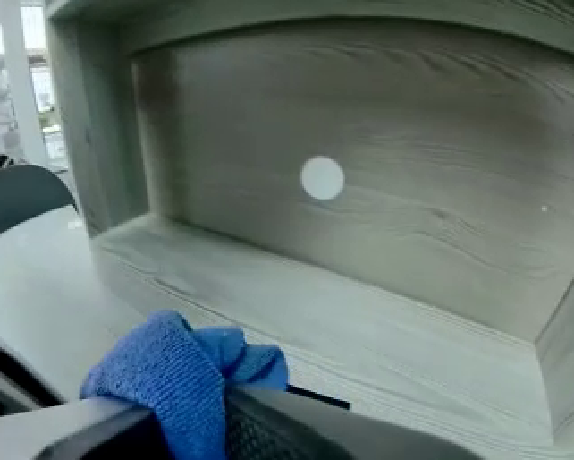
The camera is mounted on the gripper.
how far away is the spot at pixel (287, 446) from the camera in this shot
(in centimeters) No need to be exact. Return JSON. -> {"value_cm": 6}
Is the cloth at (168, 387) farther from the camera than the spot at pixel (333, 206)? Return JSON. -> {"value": false}
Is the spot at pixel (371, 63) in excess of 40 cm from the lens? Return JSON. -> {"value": false}
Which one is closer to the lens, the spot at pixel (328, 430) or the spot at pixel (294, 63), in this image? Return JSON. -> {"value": "spot at pixel (328, 430)"}
